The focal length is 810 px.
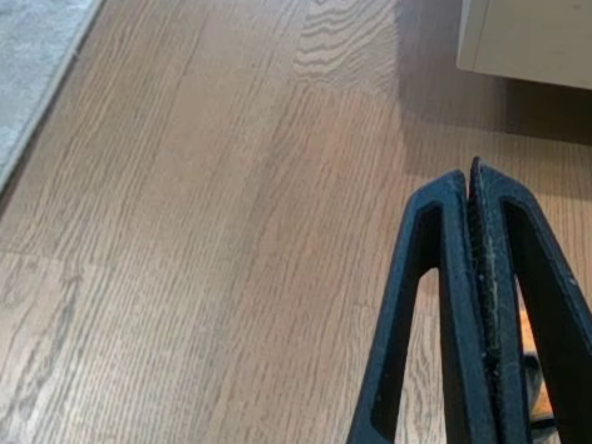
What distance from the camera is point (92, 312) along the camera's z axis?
84.7 centimetres

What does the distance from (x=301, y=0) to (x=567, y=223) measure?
48.5 centimetres

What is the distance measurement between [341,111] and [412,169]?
123mm

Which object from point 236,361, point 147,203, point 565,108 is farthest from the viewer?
point 565,108

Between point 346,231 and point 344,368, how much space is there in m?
0.166

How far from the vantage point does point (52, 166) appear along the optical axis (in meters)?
0.957

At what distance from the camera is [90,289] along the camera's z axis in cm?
86.3

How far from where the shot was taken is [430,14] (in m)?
1.112

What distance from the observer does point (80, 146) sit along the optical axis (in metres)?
0.974

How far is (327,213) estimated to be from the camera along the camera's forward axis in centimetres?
91.3

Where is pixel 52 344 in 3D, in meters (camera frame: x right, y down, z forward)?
(-0.237, 0.120, 0.827)

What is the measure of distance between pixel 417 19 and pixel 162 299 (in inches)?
21.03

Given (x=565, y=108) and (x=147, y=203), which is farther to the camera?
(x=565, y=108)

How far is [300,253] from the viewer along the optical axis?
2.901 feet

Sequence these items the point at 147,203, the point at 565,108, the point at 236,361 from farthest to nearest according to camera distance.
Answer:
the point at 565,108 > the point at 147,203 > the point at 236,361

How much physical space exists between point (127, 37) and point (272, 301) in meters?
0.438

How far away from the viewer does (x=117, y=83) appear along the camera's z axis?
3.376ft

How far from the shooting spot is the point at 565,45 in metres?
0.839

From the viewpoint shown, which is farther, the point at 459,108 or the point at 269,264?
the point at 459,108

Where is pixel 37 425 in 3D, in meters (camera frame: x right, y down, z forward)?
(-0.237, 0.189, 0.780)

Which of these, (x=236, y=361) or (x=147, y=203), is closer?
(x=236, y=361)

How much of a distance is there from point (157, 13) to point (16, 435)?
22.96 inches

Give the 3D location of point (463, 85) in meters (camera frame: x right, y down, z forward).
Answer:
(0.219, -0.179, 1.033)
